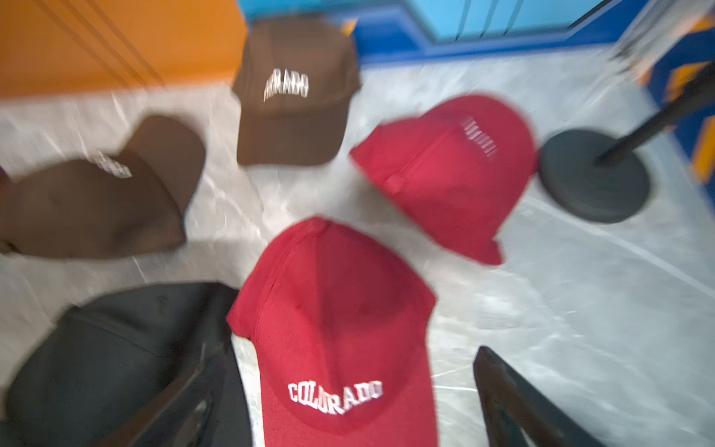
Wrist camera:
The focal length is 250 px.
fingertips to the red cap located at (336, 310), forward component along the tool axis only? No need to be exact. Looks like 8 centimetres.
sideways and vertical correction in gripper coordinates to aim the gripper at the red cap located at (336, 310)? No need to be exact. Go 1 centimetre to the left and 6 centimetres down.
